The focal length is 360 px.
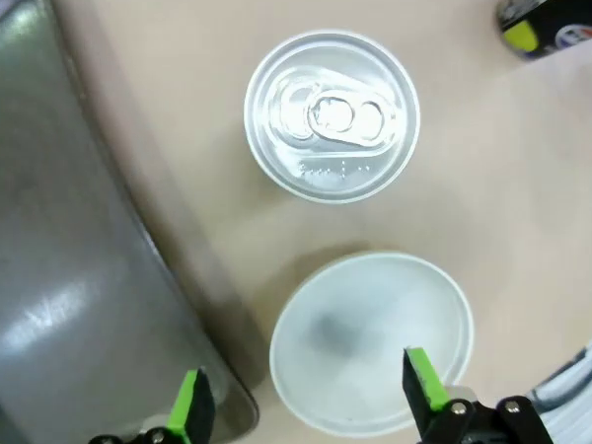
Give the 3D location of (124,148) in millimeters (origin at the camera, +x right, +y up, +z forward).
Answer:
(-108, 47, 206)

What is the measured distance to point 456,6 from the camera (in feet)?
0.66

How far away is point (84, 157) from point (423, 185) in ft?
0.72

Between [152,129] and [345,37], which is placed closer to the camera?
[345,37]

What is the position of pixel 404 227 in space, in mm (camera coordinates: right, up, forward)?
(68, -3, 218)

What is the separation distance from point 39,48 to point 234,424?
30.4 centimetres

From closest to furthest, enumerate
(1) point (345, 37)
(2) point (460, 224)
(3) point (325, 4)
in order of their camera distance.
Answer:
(1) point (345, 37) → (3) point (325, 4) → (2) point (460, 224)

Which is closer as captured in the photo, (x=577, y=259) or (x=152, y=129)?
(x=152, y=129)

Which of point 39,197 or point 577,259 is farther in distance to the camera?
point 577,259

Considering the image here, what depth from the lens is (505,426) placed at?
0.244 feet

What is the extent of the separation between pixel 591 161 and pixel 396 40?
7.42 inches

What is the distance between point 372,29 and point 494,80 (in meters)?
0.09

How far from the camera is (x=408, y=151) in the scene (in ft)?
0.34

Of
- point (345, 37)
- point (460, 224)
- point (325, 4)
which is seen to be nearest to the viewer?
point (345, 37)

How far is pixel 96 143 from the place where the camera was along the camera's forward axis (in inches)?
7.93

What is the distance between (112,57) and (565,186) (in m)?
0.34

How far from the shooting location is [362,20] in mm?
201

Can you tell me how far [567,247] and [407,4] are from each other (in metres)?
0.22

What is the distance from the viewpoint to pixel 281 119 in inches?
3.89

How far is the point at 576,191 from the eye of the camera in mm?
219

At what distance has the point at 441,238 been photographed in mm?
219

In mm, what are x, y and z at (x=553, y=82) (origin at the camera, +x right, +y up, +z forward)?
(197, 107, 208)

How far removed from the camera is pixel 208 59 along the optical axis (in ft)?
0.66
